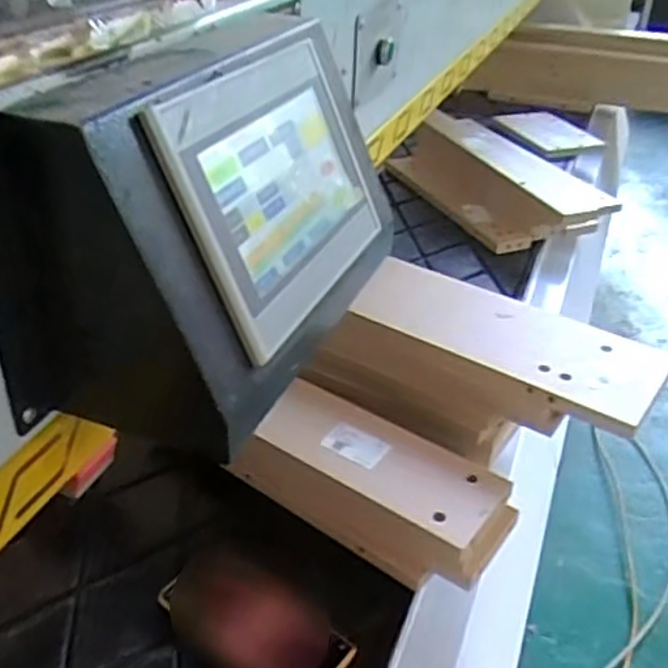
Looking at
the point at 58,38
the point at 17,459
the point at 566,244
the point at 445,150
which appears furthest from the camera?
the point at 445,150

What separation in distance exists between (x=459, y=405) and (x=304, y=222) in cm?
37.9

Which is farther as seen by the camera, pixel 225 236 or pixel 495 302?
pixel 495 302

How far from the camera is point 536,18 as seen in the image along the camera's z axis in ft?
7.12

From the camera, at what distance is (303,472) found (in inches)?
28.35

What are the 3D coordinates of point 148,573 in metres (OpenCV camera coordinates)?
(-0.168, 0.216, 0.683)

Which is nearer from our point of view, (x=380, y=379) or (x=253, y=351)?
(x=253, y=351)

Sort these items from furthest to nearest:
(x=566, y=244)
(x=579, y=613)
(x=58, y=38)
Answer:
(x=579, y=613), (x=566, y=244), (x=58, y=38)

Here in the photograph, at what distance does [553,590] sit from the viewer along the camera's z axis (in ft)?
5.59

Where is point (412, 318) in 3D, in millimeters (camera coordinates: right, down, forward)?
(84, -16, 808)

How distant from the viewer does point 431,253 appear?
1.25 metres

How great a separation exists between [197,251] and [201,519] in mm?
410

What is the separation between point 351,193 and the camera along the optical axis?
0.53m

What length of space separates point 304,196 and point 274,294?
8.4 centimetres

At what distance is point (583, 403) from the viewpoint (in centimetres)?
72.6

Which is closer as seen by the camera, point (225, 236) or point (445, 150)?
point (225, 236)

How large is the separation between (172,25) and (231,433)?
0.25 metres

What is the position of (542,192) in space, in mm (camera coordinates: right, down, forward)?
(399, -272, 1445)

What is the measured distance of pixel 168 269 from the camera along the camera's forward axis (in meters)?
0.37

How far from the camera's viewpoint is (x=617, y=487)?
2.00m

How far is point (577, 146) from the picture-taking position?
67.20 inches

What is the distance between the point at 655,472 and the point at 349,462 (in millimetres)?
1601

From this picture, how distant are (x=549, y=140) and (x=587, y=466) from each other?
878 mm
